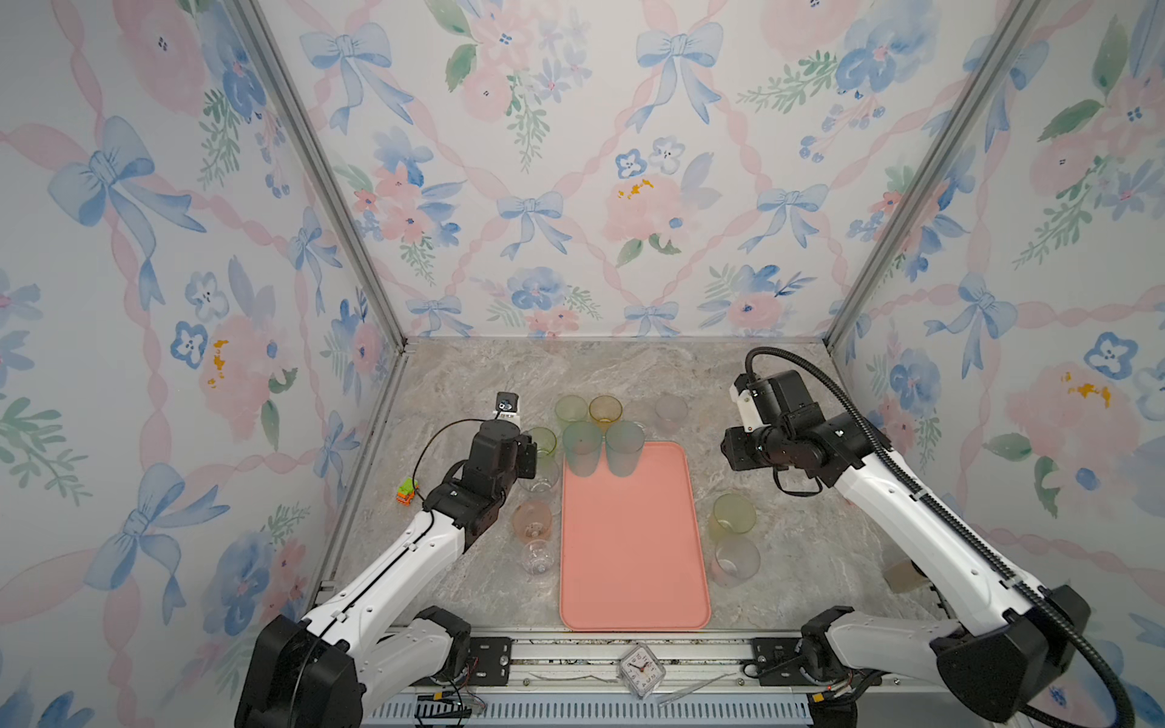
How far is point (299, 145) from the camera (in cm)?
84.8
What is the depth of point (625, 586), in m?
0.829
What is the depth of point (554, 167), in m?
0.937
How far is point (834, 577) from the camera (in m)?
0.850
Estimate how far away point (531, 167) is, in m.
0.934
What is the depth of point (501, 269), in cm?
111.5
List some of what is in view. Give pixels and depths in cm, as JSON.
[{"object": "yellow green cup", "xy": [727, 518], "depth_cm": 91.0}, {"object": "clear pinkish cup", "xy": [735, 560], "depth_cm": 84.5}, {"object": "clear textured cup", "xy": [673, 408], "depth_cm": 100.9}, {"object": "bright green glass", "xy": [545, 437], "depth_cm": 96.5}, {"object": "amber yellow cup", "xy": [607, 405], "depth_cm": 102.7}, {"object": "pink tinted glass", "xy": [532, 522], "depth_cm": 90.7}]
